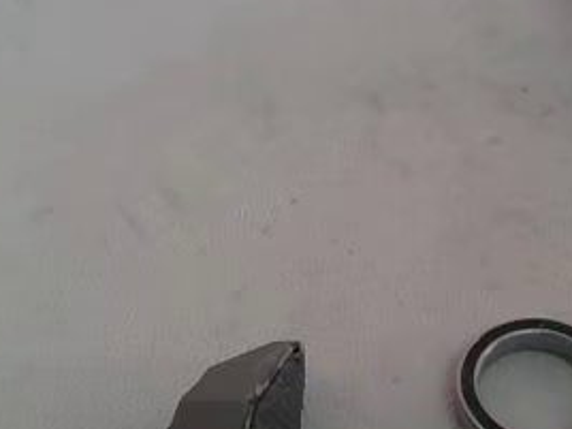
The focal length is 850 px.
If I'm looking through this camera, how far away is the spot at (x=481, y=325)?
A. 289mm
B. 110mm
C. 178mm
B

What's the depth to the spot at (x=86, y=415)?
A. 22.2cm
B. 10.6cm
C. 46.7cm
B

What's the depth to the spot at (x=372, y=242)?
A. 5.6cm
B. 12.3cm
B

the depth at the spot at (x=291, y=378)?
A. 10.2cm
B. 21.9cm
A

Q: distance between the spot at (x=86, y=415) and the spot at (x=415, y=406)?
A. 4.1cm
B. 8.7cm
A

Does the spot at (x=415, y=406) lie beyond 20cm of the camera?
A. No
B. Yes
A

